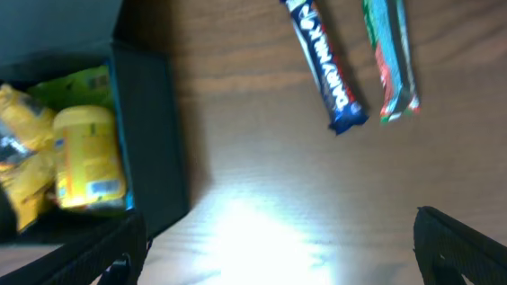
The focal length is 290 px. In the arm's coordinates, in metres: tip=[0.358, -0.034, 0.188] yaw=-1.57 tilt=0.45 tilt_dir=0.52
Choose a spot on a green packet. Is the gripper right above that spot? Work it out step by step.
Green packet: pixel (383, 1)
Spot straight below the gripper: (323, 151)
Gap right in the image ≈ 0.049 m
Gap up in the image ≈ 0.132 m
Image right, in the arm's axes = (cos(yaw), sin(yaw)) = (cos(-1.57), sin(-1.57)) = (0.001, -1.000)
Image up, in the arm's axes = (-sin(yaw), cos(yaw)) = (1.000, 0.001)
Move = gap right × image right + gap up × image up = 0.049 × (0.001, -1.000) + 0.132 × (1.000, 0.001) = (0.132, -0.049) m
Goal = tip + move = (0.358, -0.034) + (0.132, -0.049) = (0.490, -0.083) m
Length of the move = √(0.132² + (-0.049)²) = 0.141 m
Lined up (within 0.02 m)? 0.141 ≥ 0.02, so no
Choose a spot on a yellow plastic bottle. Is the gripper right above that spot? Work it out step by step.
Yellow plastic bottle: pixel (92, 184)
Spot straight below the gripper: (323, 151)
Gap right in the image ≈ -0.199 m
Gap up in the image ≈ -0.028 m
Image right, in the arm's axes = (cos(yaw), sin(yaw)) = (cos(-1.57), sin(-1.57)) = (0.001, -1.000)
Image up, in the arm's axes = (-sin(yaw), cos(yaw)) = (1.000, 0.001)
Move = gap right × image right + gap up × image up = -0.199 × (0.001, -1.000) + (-0.028) × (1.000, 0.001) = (-0.028, 0.199) m
Goal = tip + move = (0.358, -0.034) + (-0.028, 0.199) = (0.330, 0.165) m
Length of the move = √((-0.028)² + 0.199²) = 0.201 m
Lined up (within 0.02 m)? 0.201 ≥ 0.02, so no
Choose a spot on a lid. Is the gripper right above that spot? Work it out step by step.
Lid: pixel (56, 0)
Spot straight below the gripper: (323, 151)
Gap right in the image ≈ -0.264 m
Gap up in the image ≈ 0.149 m
Image right, in the arm's axes = (cos(yaw), sin(yaw)) = (cos(-1.57), sin(-1.57)) = (0.001, -1.000)
Image up, in the arm's axes = (-sin(yaw), cos(yaw)) = (1.000, 0.001)
Move = gap right × image right + gap up × image up = -0.264 × (0.001, -1.000) + 0.149 × (1.000, 0.001) = (0.149, 0.264) m
Goal = tip + move = (0.358, -0.034) + (0.149, 0.264) = (0.507, 0.230) m
Length of the move = √(0.149² + 0.264²) = 0.303 m
Lined up (within 0.02 m)? 0.303 ≥ 0.02, so no
